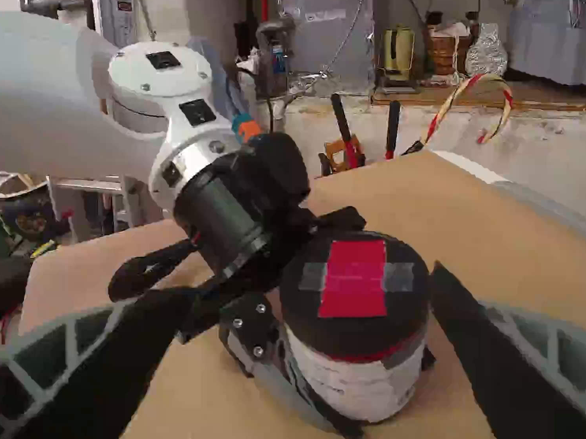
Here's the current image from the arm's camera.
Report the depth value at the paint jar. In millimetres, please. 172 millimetres or so.
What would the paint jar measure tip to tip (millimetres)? It's 97 millimetres long.
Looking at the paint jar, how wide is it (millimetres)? I'd estimate 62 millimetres.
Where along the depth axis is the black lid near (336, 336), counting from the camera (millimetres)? The camera is 159 millimetres from the black lid near (336, 336).
